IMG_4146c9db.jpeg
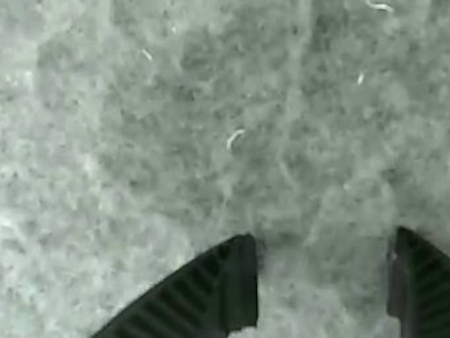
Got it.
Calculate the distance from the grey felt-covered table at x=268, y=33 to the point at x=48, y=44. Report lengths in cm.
4.0
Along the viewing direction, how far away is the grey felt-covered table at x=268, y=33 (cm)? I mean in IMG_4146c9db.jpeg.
10.7
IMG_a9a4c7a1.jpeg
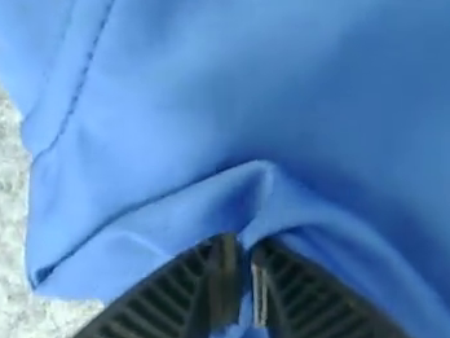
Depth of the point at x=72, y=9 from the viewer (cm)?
13.1
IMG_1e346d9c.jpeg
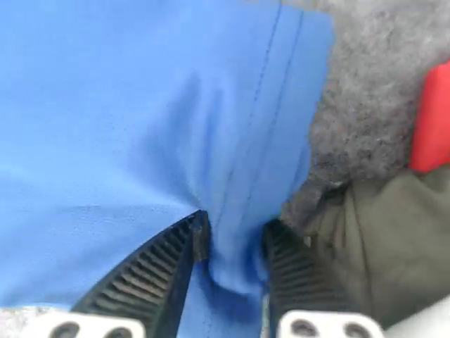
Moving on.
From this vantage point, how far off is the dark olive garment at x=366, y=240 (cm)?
10.9
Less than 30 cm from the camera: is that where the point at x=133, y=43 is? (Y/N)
Y
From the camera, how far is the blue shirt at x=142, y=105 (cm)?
12.1
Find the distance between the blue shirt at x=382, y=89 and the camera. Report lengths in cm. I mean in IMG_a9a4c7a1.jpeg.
13.8
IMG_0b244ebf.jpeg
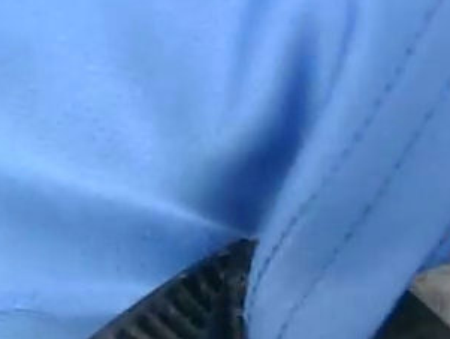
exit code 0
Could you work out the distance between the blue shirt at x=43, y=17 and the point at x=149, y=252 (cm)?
4.6
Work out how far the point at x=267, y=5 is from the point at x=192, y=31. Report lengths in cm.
1.5
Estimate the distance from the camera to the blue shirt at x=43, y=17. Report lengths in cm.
12.0
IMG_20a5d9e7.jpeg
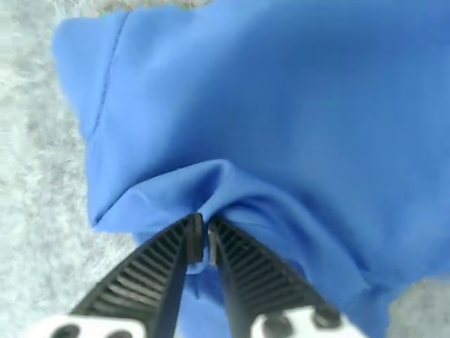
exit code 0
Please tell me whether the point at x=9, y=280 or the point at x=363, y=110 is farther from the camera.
point at x=9, y=280
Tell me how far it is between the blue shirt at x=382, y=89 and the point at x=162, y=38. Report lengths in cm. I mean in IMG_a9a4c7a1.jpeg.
5.3
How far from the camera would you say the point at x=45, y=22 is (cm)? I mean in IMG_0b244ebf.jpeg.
12.0
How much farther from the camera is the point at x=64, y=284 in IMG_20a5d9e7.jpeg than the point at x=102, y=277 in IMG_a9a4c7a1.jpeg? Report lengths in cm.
2.3
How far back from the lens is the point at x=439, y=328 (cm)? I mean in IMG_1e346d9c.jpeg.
9.5
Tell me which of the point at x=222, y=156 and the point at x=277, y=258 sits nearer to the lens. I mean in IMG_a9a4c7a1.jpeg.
point at x=277, y=258
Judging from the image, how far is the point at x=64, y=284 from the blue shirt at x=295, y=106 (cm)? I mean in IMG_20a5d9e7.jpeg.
15.5
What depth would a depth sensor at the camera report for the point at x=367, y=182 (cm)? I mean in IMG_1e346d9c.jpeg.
11.6
